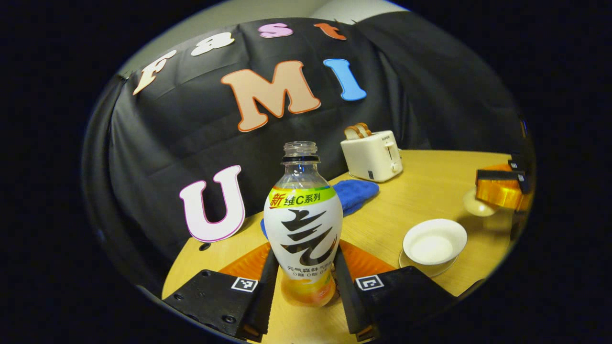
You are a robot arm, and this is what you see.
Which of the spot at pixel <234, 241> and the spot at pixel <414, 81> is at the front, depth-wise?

The spot at pixel <234, 241>

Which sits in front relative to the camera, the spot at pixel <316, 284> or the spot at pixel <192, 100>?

The spot at pixel <316, 284>

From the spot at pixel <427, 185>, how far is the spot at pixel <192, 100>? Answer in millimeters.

Roughly 881 millimetres

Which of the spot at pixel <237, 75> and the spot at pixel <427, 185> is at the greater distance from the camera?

The spot at pixel <237, 75>

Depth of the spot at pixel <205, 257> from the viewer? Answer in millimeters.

Roughly 308 millimetres

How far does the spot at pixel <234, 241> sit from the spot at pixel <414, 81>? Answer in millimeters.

Roughly 1222 millimetres

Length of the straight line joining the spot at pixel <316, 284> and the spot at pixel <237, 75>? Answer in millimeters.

Roughly 759 millimetres

